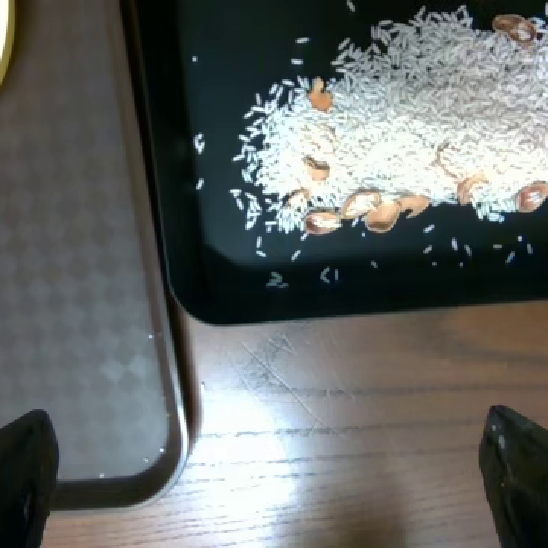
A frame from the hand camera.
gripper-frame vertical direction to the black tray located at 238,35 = Up.
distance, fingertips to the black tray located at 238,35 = 22.8 centimeters.
